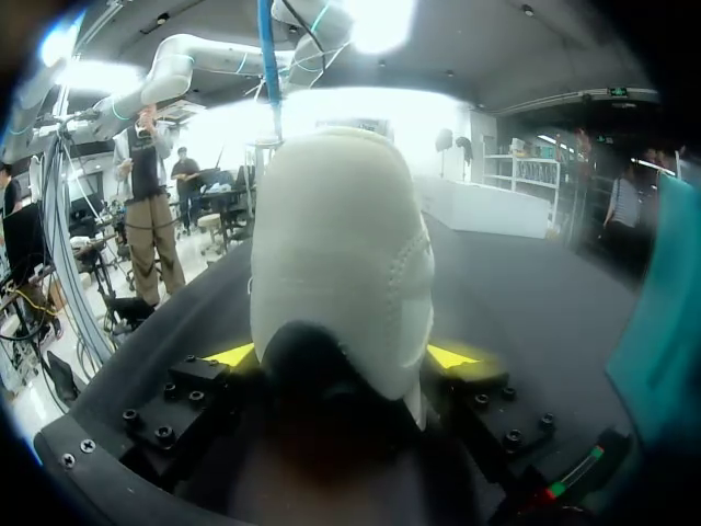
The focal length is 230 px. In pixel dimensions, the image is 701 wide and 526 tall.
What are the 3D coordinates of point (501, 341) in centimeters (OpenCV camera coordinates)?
(11.9, 5.7, 13.9)

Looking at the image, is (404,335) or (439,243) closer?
(404,335)

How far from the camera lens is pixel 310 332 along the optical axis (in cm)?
6.4

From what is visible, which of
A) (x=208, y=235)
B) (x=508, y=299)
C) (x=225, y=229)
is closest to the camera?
(x=508, y=299)

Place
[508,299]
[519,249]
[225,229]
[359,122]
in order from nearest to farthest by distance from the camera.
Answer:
[508,299]
[519,249]
[359,122]
[225,229]

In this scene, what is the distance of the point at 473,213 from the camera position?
1.383 ft

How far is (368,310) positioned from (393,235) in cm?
2.3

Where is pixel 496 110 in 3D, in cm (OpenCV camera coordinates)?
(350.3, -355.9, 350.6)

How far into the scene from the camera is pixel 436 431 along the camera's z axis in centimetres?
8.4

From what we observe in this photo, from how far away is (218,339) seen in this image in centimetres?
14.9

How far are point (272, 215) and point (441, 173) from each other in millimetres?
5163

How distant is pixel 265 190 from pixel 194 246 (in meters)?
3.536

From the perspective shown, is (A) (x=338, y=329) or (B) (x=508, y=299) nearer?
(A) (x=338, y=329)

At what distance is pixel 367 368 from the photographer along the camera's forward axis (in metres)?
0.067

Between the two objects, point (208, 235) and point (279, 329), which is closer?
point (279, 329)

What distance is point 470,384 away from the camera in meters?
0.061

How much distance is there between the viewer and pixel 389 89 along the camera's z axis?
12.266ft

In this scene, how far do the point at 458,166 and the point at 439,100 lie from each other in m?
1.570

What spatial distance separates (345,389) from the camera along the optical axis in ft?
0.223

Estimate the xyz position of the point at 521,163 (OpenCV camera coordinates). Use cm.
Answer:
(305.6, -174.6, 279.4)

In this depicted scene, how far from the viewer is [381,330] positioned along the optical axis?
66 millimetres

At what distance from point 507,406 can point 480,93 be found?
5.930 meters
